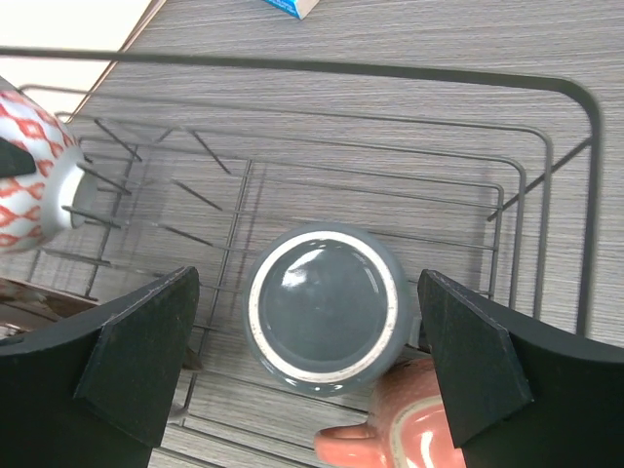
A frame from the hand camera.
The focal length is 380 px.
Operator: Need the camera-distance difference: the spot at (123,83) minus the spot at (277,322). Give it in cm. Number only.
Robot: 22.4
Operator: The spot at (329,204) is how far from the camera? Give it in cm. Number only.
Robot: 31.6
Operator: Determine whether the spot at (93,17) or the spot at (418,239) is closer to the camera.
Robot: spot at (418,239)
